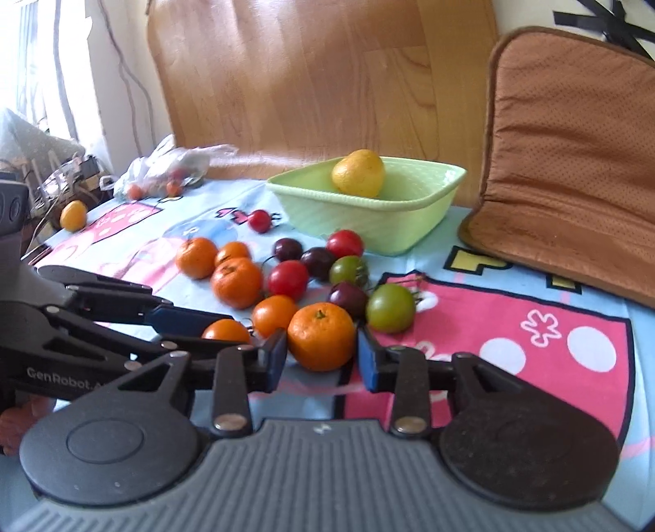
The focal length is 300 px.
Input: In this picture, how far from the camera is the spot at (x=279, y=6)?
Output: Approximately 342 mm.
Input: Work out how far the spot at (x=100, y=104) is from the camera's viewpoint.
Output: Approximately 611 mm.
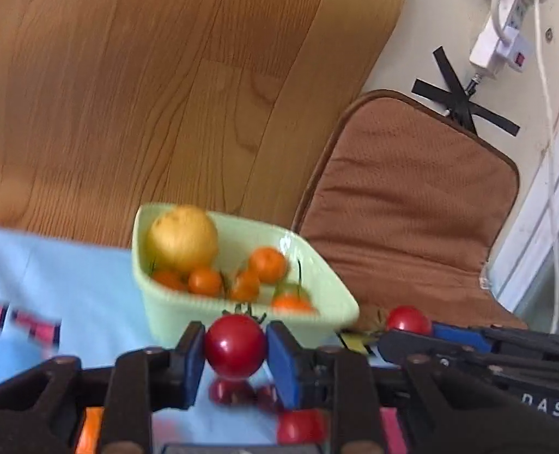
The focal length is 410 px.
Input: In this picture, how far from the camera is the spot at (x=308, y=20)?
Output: Approximately 358 mm.
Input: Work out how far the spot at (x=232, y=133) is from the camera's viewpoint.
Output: Approximately 415 mm.
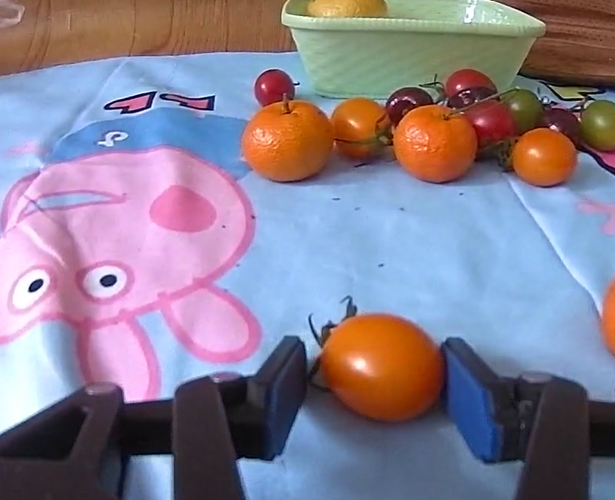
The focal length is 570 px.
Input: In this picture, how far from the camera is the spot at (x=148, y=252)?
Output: Approximately 220 mm.
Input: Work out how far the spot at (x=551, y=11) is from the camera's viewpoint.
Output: Approximately 484 mm.
